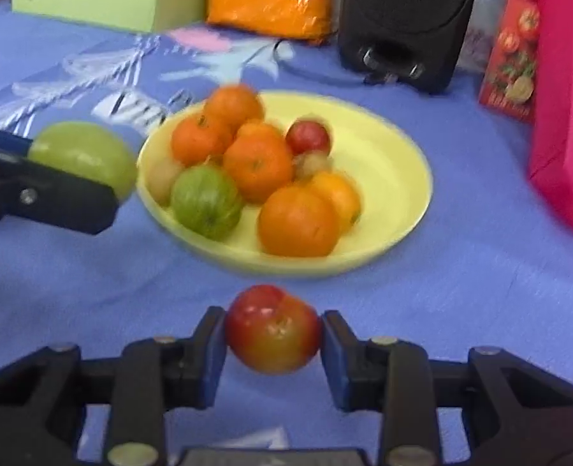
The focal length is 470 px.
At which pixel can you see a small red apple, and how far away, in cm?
[274,329], 12.3 cm

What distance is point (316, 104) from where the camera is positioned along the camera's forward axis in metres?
0.354

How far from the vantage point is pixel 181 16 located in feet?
1.607

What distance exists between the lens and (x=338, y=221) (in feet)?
0.749

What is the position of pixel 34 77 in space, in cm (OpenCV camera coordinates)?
(-22.8, -13.8, 36.8)

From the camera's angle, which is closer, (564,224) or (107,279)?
(107,279)

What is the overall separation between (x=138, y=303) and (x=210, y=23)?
0.409m

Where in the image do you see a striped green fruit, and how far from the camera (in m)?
[206, 193], 0.238 m

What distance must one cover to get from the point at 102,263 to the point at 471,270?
20.0cm

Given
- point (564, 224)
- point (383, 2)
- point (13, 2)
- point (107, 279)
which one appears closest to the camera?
point (107, 279)

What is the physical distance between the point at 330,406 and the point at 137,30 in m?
0.450

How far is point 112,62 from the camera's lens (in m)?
0.407

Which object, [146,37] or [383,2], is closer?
[383,2]

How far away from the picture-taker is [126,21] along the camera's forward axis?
1.546ft

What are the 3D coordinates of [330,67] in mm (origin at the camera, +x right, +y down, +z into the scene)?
(44, -163, 448)

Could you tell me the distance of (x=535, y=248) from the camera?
0.901 feet

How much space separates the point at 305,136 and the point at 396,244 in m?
0.089

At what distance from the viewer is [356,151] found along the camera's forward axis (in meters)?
0.333

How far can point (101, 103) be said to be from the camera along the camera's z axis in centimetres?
33.0
